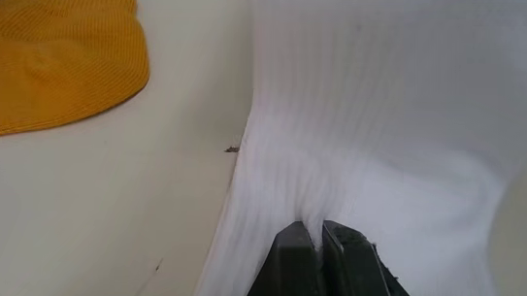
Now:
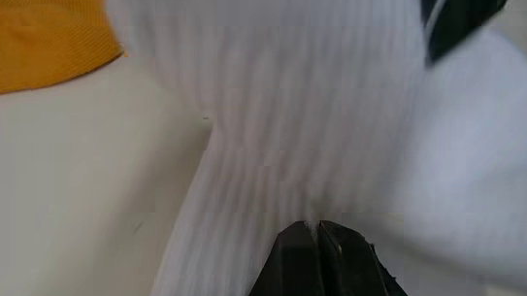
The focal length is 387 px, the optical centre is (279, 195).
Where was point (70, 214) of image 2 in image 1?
[68, 279]
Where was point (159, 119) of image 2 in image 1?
[173, 169]
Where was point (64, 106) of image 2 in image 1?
[73, 150]
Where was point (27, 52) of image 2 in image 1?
[39, 91]
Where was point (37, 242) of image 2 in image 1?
out of view
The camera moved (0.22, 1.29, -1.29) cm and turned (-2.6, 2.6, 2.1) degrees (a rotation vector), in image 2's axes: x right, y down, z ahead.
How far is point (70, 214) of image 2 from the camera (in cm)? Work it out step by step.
In image 1: (68, 279)
Lens distortion: small
With the camera's turn undone = (68, 279) rotated by (2.6, -2.6, -2.1) degrees = (50, 271)
Disparity in y = 271 - 214 = 57 px
Pixels from centre = 271 - 195 = 76 px
Depth = (focal length × move down - pixels from centre × move ahead) / disparity = (387 × 1.29 - 76 × (-1.29)) / 57 = (499.23 - (-98.04)) / 57 = 597.27 / 57 = 10.5 cm
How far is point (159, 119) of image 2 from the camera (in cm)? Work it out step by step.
In image 1: (173, 169)
Lens distortion: small
With the camera's turn undone = (173, 169) rotated by (2.6, -2.6, -2.1) degrees = (152, 155)
Disparity in y = 155 - 119 = 36 px
Pixels from centre = 155 - 195 = -40 px
Depth = (focal length × move down - pixels from centre × move ahead) / disparity = (387 × 1.29 - (-40) × (-1.29)) / 36 = (499.23 - 51.6) / 36 = 447.63 / 36 = 12.4 cm
